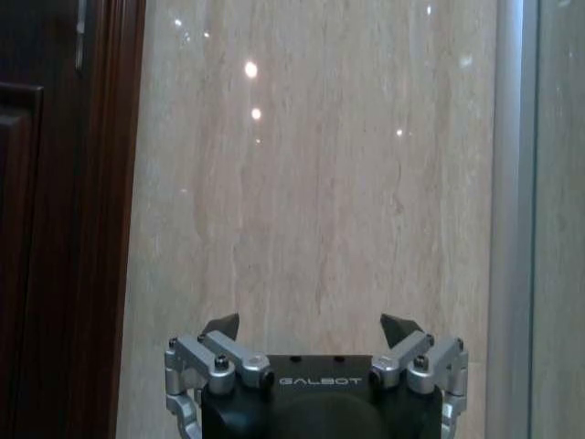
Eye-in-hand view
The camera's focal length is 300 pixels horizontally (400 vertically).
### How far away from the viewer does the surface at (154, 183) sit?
0.39m

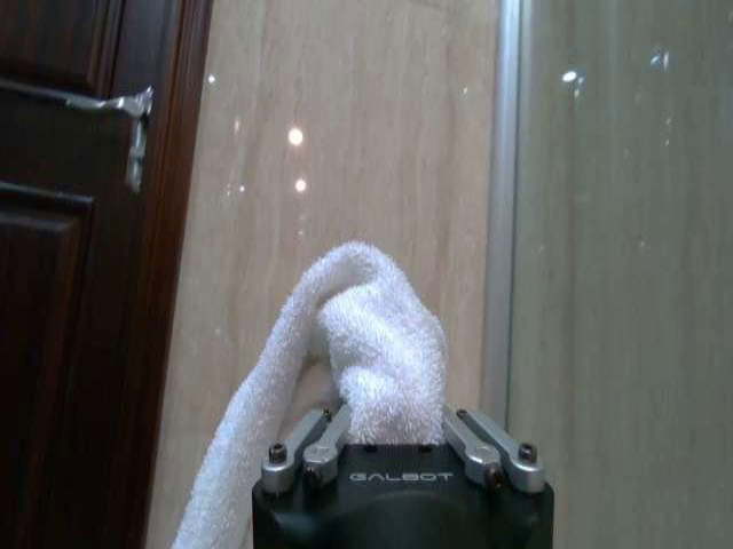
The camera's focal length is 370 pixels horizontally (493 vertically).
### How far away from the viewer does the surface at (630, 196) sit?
0.74m

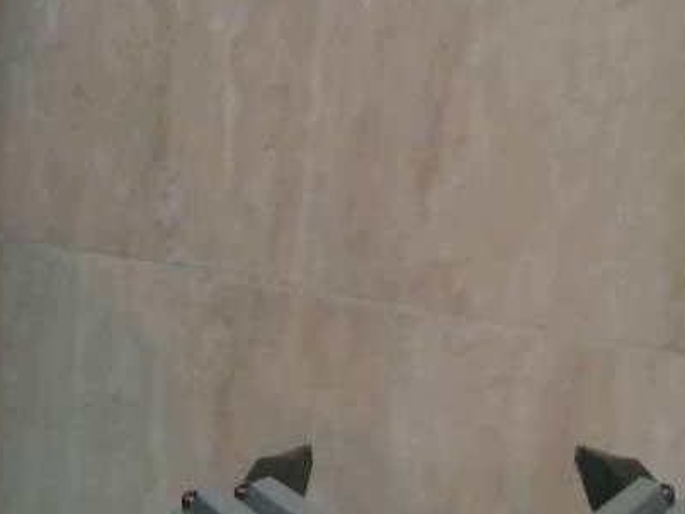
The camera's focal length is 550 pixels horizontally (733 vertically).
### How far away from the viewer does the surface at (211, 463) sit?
0.36m

